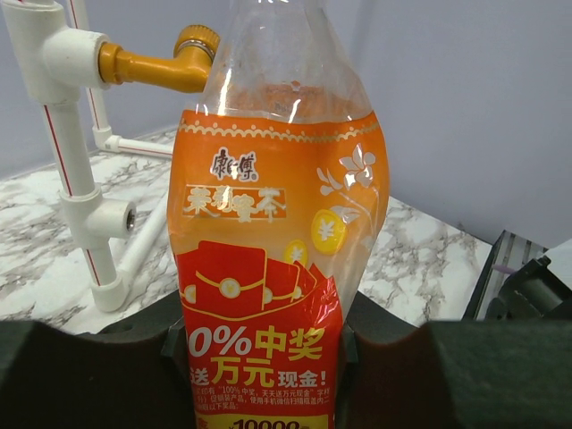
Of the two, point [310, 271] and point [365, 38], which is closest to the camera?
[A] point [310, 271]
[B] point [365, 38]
A
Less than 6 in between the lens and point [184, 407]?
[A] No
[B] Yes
B
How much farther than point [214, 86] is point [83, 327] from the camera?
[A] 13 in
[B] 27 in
A
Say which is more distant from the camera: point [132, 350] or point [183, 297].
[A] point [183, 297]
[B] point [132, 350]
A
